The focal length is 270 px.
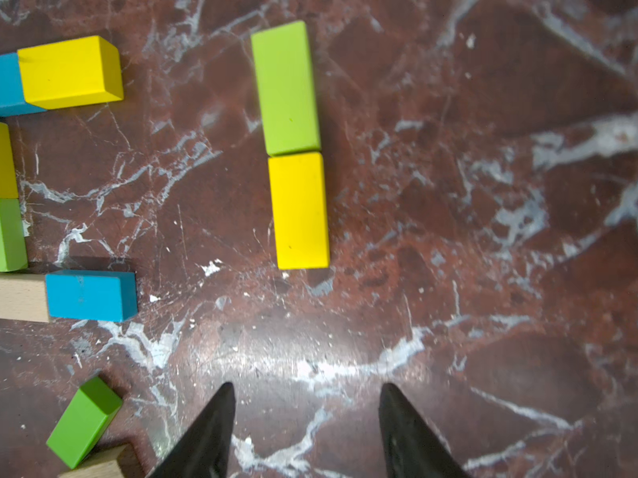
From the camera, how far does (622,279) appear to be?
0.15 m

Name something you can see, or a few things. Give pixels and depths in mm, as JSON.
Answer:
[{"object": "yellow block", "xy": [299, 211], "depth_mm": 153}, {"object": "green block", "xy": [286, 88], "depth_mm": 146}]

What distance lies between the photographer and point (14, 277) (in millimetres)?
186

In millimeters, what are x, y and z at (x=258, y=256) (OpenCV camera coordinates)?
(-40, 11, 174)

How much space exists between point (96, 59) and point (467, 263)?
0.25 metres

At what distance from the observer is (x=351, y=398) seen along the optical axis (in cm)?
17.8

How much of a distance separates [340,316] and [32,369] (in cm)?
25.7

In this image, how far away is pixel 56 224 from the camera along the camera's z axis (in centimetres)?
18.9

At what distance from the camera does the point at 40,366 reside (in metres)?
0.21

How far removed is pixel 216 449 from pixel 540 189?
7.34 inches

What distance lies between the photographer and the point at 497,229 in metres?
0.16

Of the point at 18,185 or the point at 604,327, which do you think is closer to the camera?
the point at 604,327

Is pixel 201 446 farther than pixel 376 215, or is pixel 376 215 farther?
pixel 376 215

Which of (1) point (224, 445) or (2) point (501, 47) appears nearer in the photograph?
(1) point (224, 445)

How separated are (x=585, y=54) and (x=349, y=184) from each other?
0.429 feet

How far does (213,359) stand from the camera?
0.614 ft

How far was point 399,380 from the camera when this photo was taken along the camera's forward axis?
0.569 feet

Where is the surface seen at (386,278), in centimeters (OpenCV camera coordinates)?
(4.1, 2.3, 16.7)
